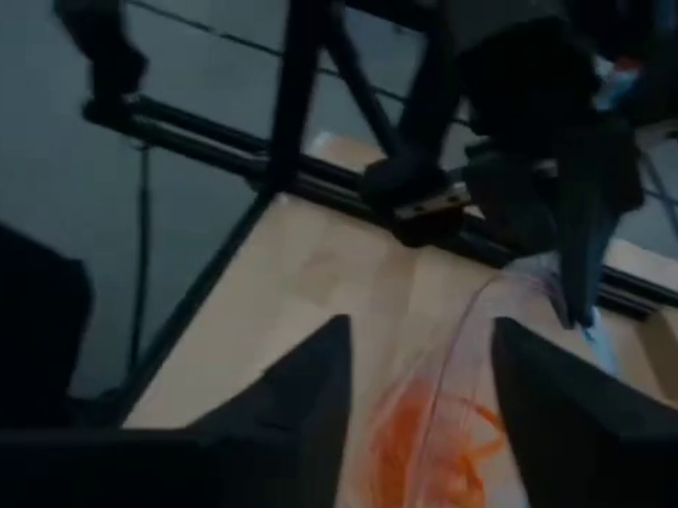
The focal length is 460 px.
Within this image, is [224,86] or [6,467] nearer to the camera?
[6,467]

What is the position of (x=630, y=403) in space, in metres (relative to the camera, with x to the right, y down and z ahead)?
(0.040, 0.021, 0.061)

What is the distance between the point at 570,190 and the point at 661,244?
263.4cm

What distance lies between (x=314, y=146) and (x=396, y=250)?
23.1 centimetres

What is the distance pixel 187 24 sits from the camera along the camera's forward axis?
2583mm

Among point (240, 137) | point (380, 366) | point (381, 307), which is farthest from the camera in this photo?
point (240, 137)

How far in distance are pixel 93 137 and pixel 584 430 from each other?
6.467ft

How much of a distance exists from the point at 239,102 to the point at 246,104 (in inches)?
1.41

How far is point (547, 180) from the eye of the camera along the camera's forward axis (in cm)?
21.5

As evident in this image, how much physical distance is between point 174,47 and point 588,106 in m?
2.553

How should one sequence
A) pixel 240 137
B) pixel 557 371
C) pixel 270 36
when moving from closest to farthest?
pixel 557 371
pixel 240 137
pixel 270 36

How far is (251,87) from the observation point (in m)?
2.258

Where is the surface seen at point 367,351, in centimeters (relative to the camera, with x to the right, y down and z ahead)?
(3.0, 10.2, 48.1)

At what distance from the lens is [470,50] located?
184 mm

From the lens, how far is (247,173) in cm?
63.0

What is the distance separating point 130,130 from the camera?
2.129ft

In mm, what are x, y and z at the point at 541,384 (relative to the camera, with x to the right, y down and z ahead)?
(34, 22, 74)

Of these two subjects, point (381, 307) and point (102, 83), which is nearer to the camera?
point (381, 307)

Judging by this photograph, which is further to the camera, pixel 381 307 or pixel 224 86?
pixel 224 86

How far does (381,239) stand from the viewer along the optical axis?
2.003ft

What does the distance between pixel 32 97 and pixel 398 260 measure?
1851 millimetres

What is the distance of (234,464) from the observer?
4.6 cm

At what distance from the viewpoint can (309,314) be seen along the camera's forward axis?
0.500 m
